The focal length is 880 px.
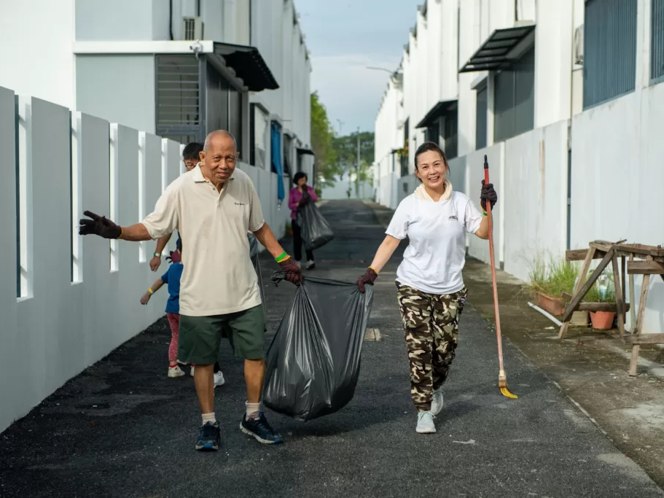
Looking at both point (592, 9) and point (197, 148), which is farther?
point (592, 9)

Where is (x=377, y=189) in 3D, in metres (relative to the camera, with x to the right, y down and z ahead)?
(3.93, -5.06, 75.60)

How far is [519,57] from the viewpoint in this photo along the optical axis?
16.9 metres

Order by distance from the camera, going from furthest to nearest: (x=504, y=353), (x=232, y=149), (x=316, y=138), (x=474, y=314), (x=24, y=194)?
(x=316, y=138)
(x=474, y=314)
(x=504, y=353)
(x=24, y=194)
(x=232, y=149)

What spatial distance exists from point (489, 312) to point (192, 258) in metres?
6.58

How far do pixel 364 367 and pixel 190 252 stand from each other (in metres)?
2.93

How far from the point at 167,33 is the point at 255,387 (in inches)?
461

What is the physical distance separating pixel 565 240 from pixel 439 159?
23.6 feet

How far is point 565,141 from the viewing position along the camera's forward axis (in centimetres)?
1217

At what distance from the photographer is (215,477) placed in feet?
15.6

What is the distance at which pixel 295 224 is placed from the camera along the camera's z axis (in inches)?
646

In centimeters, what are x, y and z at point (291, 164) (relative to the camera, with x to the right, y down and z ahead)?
(-162, -335, 3501)

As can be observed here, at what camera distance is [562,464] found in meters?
4.92

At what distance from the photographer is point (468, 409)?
624 centimetres

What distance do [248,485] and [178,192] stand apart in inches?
68.9

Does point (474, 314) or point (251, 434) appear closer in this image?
point (251, 434)

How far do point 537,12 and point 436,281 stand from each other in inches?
399

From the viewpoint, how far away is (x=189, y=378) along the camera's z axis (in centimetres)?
728

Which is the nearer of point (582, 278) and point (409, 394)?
point (409, 394)

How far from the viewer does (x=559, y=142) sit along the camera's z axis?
12413mm

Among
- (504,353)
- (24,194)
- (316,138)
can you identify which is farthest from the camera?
(316,138)

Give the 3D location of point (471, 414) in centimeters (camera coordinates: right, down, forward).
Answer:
(96, 114, 609)

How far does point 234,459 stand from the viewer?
5067mm
